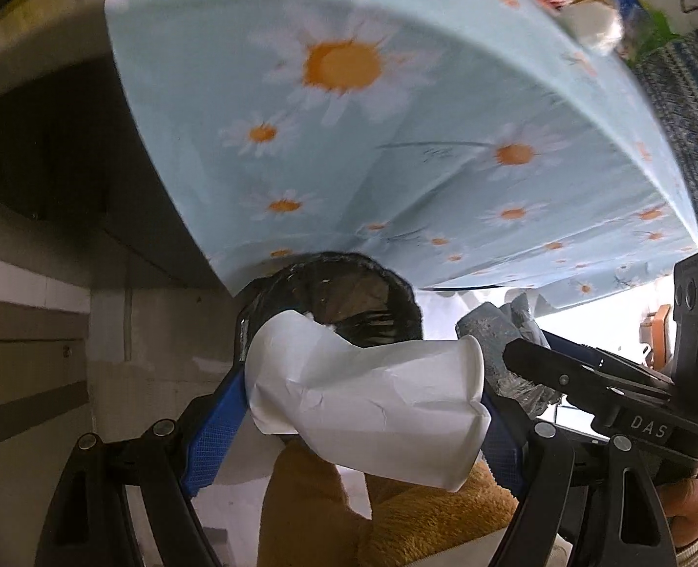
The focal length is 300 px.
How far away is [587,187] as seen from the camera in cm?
15.5

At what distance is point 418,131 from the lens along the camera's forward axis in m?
0.12

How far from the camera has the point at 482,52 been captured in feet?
0.24

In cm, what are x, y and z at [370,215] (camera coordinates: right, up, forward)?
(1.8, 5.7, 24.8)

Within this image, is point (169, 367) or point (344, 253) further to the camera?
point (169, 367)

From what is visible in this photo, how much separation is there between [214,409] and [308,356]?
3.8 cm

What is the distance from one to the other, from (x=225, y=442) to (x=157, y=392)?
0.88 m

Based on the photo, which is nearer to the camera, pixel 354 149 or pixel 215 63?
pixel 215 63

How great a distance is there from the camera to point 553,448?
0.06 metres

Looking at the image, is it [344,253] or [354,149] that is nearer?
[354,149]

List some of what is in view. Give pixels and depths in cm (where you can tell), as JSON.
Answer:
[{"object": "light blue daisy tablecloth", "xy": [355, 124], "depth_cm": 12.0}, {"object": "black-lined trash bin", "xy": [355, 299], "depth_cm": 47.3}, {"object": "foil", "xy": [497, 347]}, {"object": "crumpled white paper cup", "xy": [370, 402], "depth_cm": 8.6}]

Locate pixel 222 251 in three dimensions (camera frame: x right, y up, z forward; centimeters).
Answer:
(-12.7, 3.2, 28.2)

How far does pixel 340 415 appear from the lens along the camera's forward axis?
8.6 centimetres

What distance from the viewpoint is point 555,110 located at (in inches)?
3.64

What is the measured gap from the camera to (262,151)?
0.14 m

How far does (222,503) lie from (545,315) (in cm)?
122.1

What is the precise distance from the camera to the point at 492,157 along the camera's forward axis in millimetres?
141

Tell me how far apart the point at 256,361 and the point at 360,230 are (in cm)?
20.9
